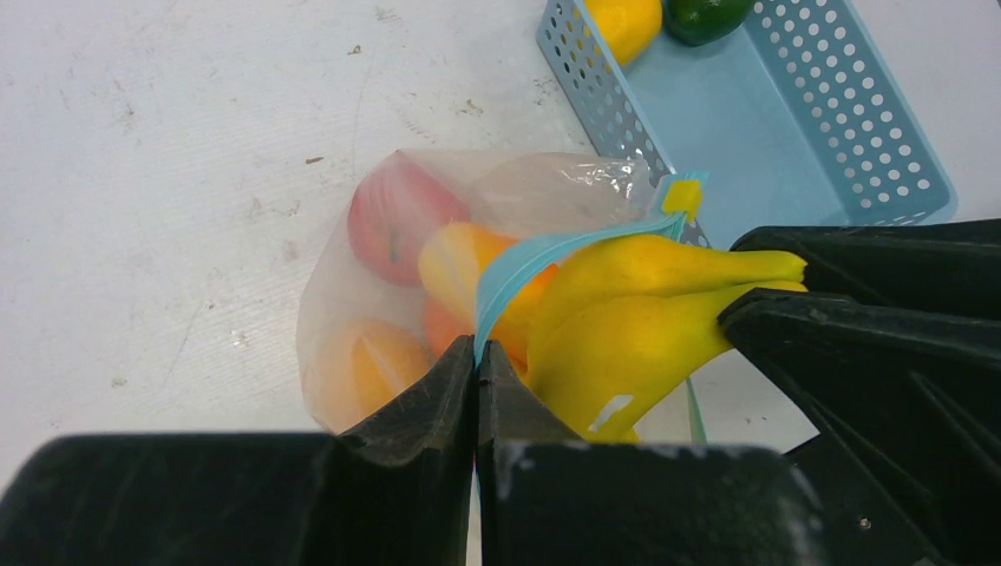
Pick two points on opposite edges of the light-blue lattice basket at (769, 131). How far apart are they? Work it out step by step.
True size ≈ 25.0 cm
Opposite edges: (582, 124), (918, 124)
Apparent size = 918 − 582 = 336 px
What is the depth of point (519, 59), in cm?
41.0
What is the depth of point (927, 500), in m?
0.118
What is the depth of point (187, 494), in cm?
3.0
